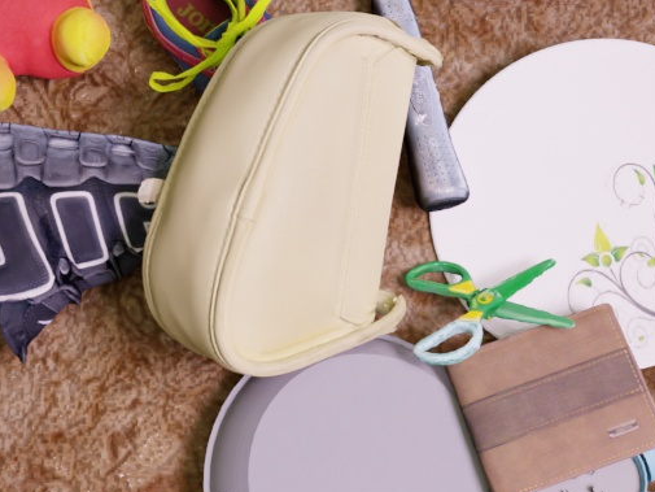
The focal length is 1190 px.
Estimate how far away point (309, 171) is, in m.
0.704
